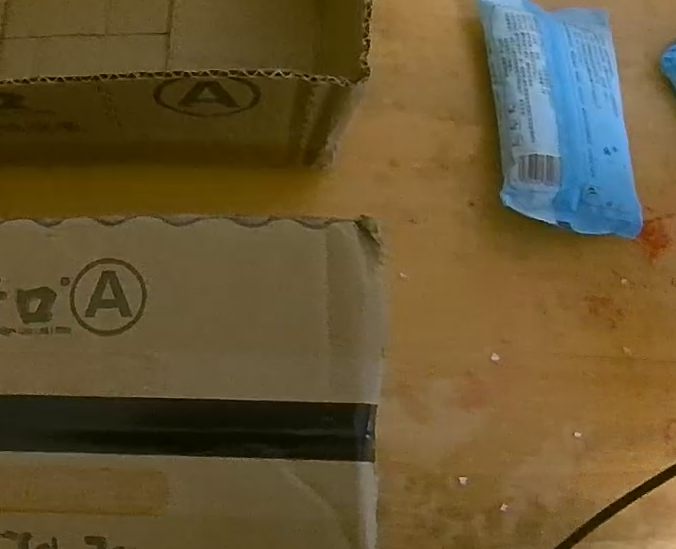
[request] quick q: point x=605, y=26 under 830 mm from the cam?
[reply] yes
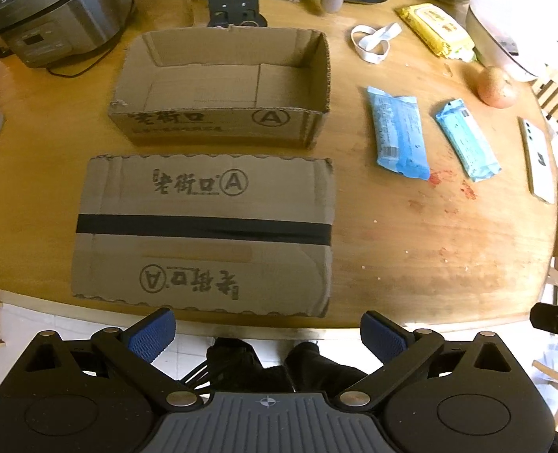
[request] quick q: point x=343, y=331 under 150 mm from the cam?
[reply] no
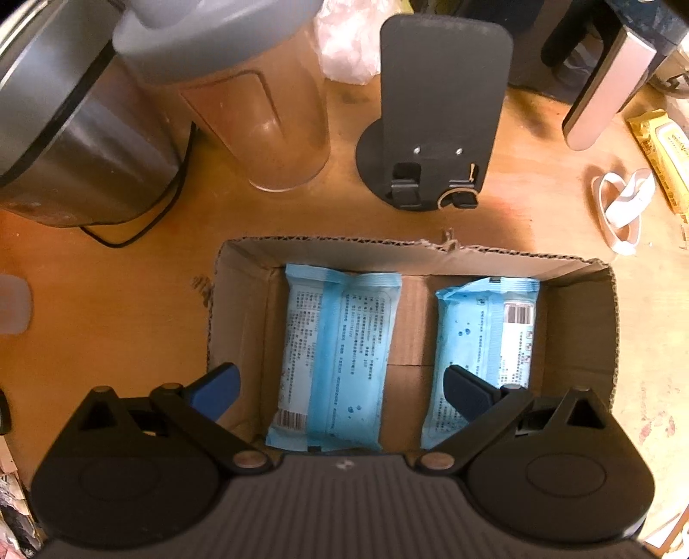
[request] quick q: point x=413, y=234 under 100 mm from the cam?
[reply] no
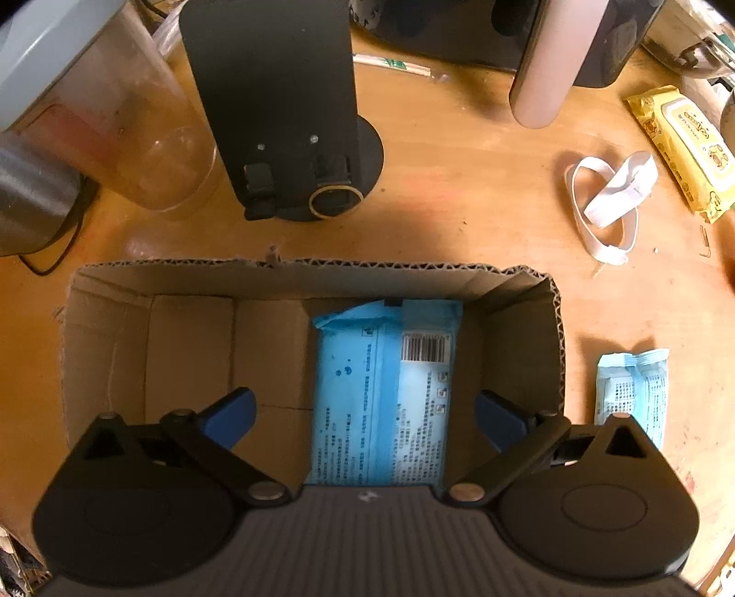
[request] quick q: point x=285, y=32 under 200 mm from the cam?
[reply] yes
